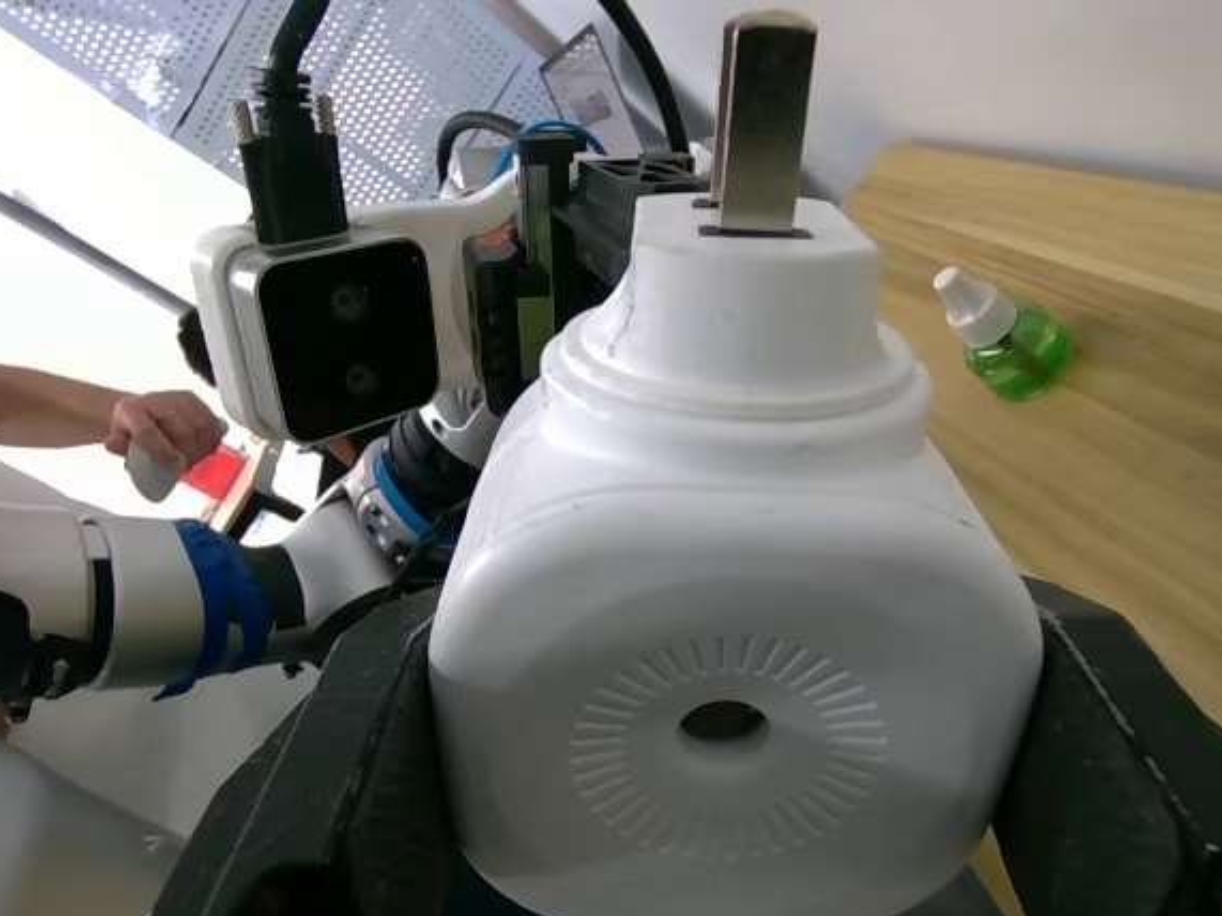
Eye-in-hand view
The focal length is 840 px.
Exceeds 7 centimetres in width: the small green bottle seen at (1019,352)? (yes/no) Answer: No
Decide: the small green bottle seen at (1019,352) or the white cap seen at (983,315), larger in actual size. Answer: small green bottle
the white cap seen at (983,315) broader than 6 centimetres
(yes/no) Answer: No
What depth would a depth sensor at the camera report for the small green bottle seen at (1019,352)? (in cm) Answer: 41.5
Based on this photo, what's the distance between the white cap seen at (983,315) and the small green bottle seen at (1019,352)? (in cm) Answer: 2.7
